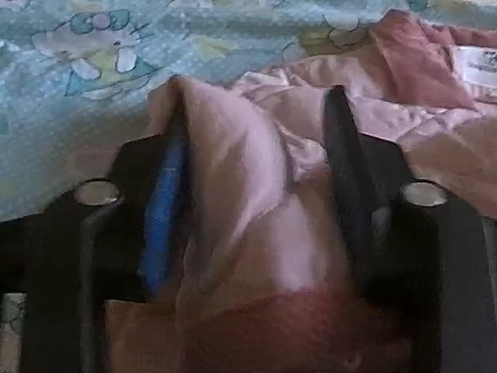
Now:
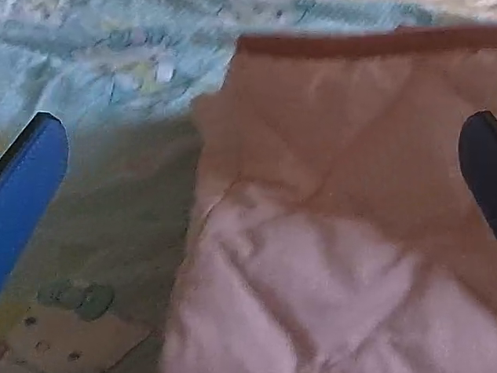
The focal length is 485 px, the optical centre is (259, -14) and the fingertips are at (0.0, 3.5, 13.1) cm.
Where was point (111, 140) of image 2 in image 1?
[64, 134]
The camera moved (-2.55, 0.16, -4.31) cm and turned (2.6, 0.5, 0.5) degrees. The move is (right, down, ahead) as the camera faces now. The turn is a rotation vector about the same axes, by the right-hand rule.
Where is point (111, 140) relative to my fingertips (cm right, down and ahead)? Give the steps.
In image 1: (64, 134)
Lens distortion: too large to triangulate
Estimated depth: about 34.4 cm
Right of the camera: about -11.3 cm
Down from the camera: about 11.7 cm
Offset = (right, down, depth) - fingertips = (-11.3, 11.7, 34.4) - (0.0, 3.5, 13.1) = (-11.3, 8.2, 21.3) cm
Would closing now pinch that exact spot? no
